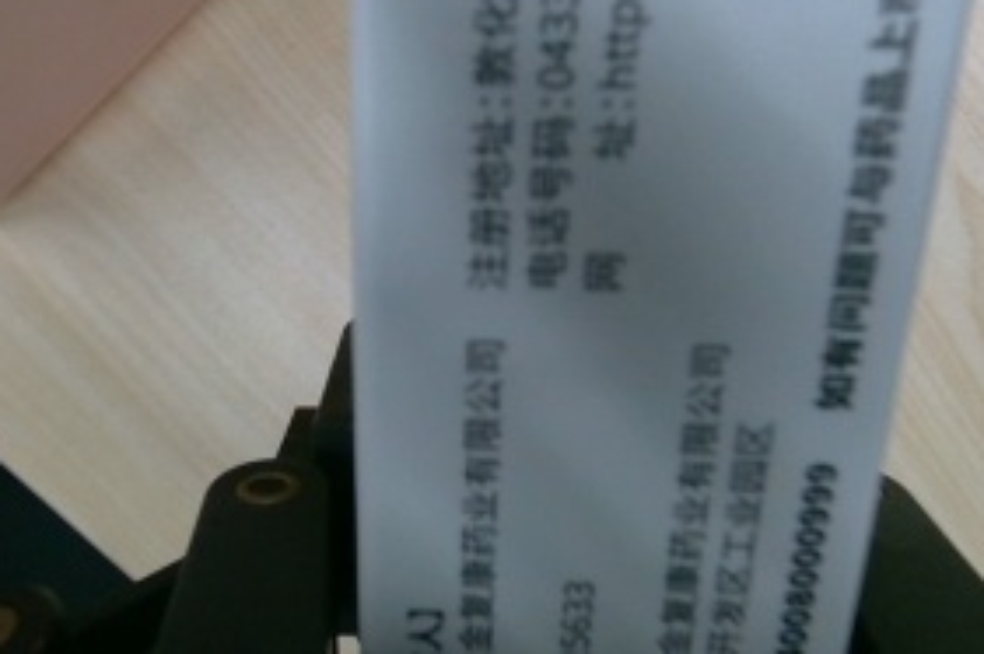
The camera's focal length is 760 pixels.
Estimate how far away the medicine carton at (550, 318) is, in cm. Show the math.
Real span ≈ 3.9 cm
Opposite edges: (355, 318), (908, 318)
Apparent span = 908 - 355 = 553 px
Distance from the camera = focal length * real span / apparent span = 760 * 3.9 / 553 = 5.4 cm
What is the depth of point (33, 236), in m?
0.208
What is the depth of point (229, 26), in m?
0.194
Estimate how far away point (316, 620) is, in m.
0.062
